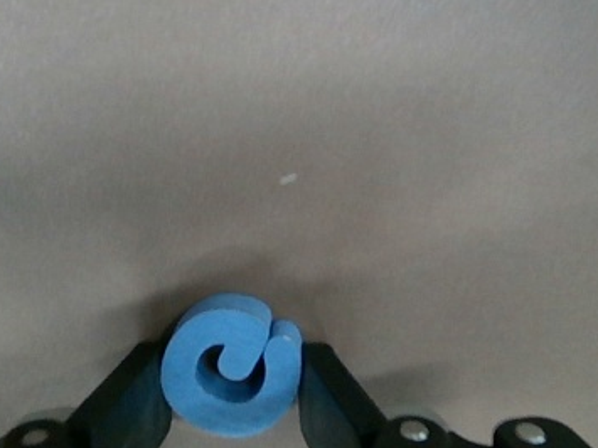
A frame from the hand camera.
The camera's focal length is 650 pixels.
Is the breadth of the blue curly letter smaller than 5 centimetres? Write 1 for yes and 0 for no.
1

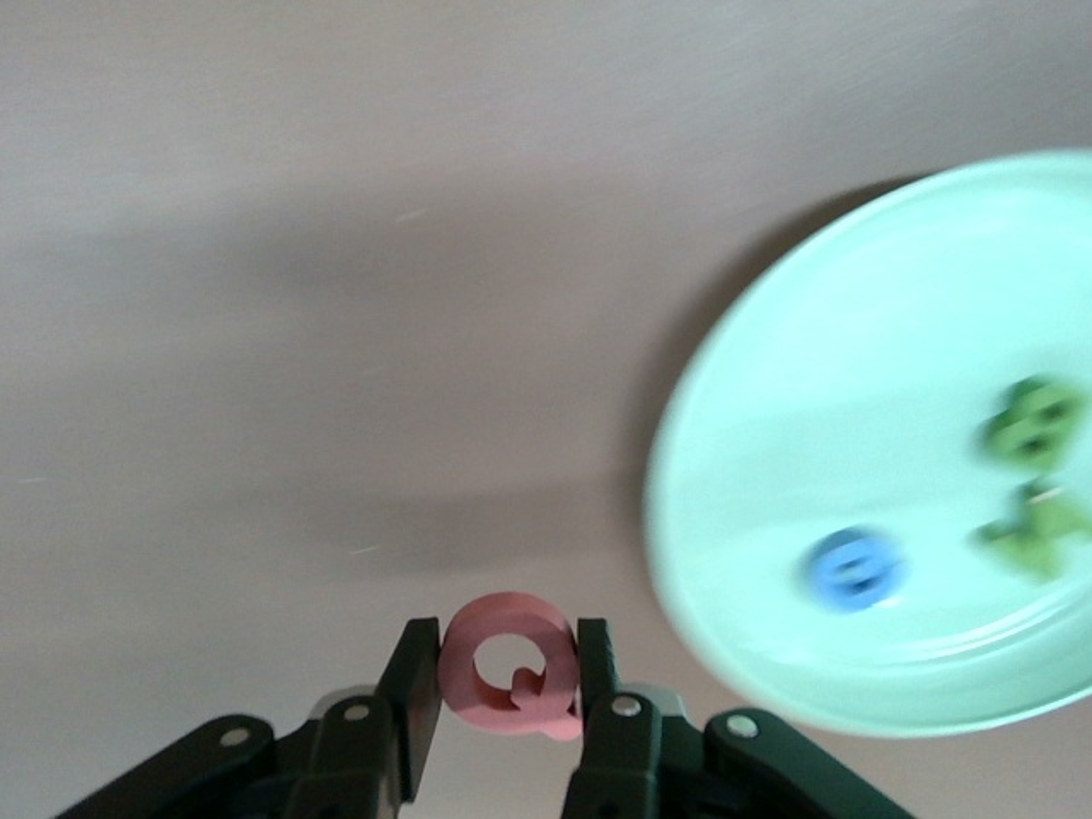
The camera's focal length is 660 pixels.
Is the breadth of the small blue letter smaller than 6 centimetres? Write 1 for yes and 0 for no.
1

